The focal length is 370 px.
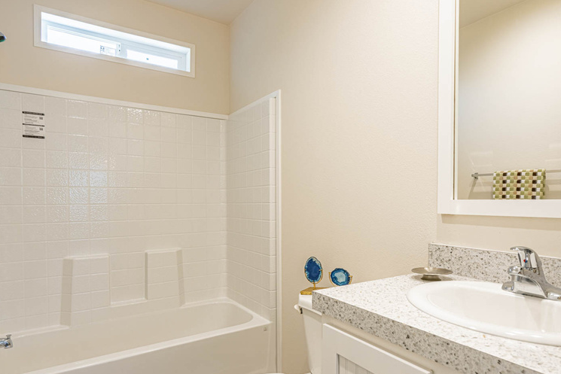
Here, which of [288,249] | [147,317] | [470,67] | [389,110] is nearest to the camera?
[470,67]

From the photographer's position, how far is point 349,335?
3.07 ft

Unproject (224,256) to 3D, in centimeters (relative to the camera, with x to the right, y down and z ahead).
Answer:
(-45, 59, 307)

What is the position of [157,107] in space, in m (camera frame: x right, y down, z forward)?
(-0.91, -0.59, 2.86)

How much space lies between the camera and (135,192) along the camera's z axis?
9.08 ft

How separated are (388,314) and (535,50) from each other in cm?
91

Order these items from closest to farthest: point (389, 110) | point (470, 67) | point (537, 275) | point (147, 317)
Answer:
point (537, 275)
point (470, 67)
point (389, 110)
point (147, 317)

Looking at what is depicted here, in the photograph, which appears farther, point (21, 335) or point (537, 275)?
point (21, 335)

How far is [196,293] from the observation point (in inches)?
115

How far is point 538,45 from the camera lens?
1.06 metres

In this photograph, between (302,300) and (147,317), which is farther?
(147,317)

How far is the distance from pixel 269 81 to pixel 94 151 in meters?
1.31

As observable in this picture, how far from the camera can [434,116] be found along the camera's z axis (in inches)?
52.3

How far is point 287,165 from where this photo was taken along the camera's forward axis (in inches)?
90.0

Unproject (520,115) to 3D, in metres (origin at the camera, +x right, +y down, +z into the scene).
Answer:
(0.75, -0.22, 1.10)

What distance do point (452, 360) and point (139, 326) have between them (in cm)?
249

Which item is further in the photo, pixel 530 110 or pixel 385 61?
pixel 385 61

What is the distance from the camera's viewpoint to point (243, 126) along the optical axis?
2802 millimetres

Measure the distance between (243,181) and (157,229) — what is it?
2.44 feet

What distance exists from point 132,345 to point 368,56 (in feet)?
7.95

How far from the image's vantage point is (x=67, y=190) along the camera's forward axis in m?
2.56

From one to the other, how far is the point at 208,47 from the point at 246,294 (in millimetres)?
2006

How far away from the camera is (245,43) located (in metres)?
2.88
